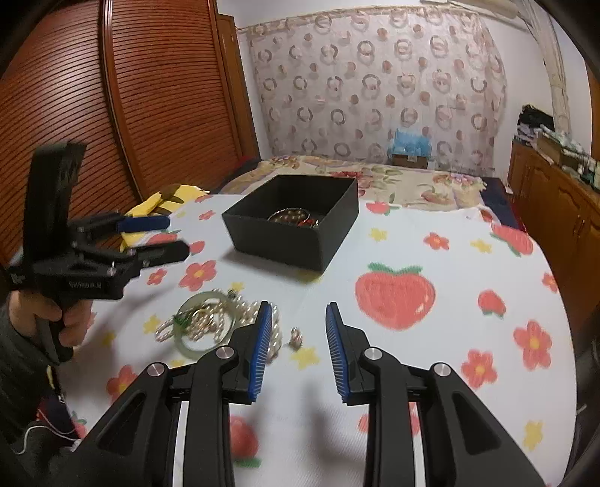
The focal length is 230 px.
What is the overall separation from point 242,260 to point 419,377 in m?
0.247

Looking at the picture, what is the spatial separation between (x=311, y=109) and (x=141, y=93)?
1583 mm

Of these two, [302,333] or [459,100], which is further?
[459,100]

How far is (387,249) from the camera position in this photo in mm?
254

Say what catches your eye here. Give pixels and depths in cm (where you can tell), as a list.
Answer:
- pearl strand (276, 330)
- strawberry-and-flower cloth (431, 240): 25.2 cm

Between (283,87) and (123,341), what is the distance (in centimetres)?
230.7

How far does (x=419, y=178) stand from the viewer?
1069mm

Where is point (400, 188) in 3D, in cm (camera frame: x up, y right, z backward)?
(31.1, 49.2, -101.4)

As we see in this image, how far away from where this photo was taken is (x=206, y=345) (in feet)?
0.625

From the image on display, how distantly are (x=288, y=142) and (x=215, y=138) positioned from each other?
1202mm

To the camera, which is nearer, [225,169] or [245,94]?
[225,169]

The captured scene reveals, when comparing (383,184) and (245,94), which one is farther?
(245,94)

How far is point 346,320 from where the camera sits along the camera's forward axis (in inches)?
7.52

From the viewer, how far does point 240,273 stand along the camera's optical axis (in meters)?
0.263

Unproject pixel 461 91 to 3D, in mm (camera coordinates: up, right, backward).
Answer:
(1301, 1309, -1161)

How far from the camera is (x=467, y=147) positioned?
4.618 feet

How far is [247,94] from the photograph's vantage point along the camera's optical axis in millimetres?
1889

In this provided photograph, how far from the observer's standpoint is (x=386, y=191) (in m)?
1.012
